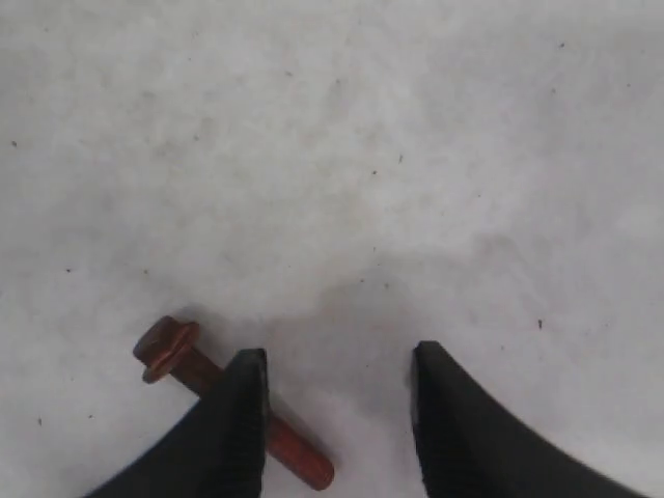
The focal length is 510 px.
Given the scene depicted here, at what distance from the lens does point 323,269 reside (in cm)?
14.9

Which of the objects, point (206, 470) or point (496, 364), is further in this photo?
point (496, 364)

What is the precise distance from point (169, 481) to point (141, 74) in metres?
0.102

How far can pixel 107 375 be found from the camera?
0.504ft

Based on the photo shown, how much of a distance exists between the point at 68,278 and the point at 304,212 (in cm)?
6.9

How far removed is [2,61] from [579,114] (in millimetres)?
153

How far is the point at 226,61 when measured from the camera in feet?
0.436

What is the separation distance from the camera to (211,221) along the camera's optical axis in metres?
0.143

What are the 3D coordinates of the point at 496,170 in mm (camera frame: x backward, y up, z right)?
(-144, 16, 46)

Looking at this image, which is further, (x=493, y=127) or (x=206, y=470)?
(x=493, y=127)

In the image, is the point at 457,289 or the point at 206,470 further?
the point at 457,289

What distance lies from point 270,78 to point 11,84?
66mm

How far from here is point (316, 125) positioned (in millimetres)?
138

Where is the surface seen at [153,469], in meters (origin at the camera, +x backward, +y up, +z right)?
(-0.072, -0.034, -0.026)

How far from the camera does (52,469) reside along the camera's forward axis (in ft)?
0.527

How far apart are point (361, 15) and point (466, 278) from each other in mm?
80

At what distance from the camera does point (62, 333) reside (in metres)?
0.150

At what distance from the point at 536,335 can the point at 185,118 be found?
0.121m

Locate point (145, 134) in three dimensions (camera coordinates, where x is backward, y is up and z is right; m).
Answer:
(-0.137, 0.025, -0.051)

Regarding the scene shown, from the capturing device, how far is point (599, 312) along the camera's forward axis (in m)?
0.156

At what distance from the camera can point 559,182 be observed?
14.5 cm
